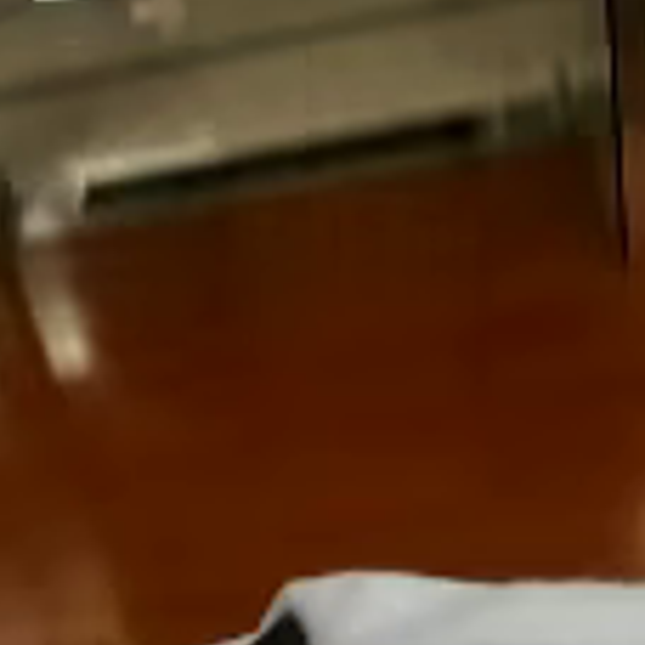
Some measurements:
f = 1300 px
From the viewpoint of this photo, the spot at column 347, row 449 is 982 mm away.
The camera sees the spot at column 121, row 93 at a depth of 1364 mm.
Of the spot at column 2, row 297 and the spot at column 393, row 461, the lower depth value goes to the spot at column 393, row 461.
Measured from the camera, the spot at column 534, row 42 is 1333 mm away.
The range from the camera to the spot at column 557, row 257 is 1156 mm.
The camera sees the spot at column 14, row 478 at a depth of 1018 mm.
